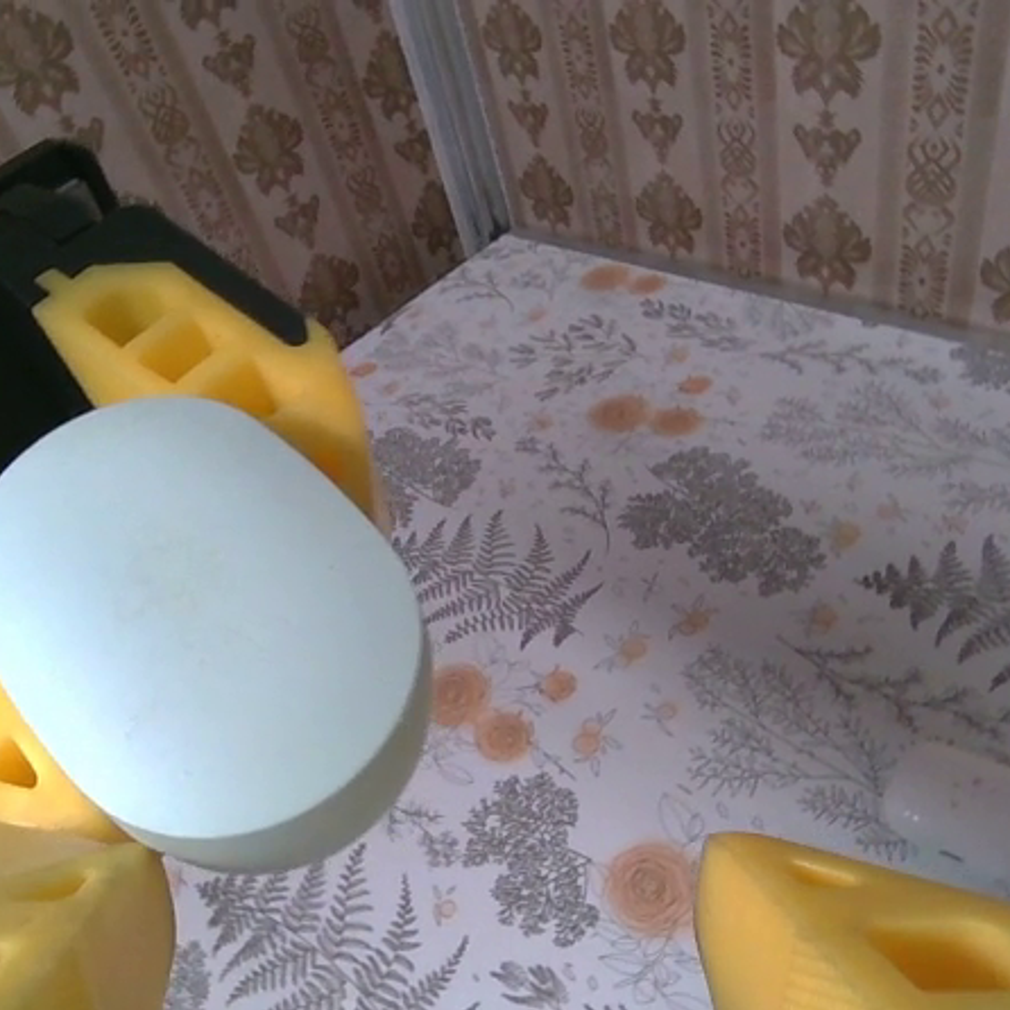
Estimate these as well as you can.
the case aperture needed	4 cm
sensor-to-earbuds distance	34 cm
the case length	6 cm
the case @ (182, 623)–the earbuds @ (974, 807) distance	36 cm
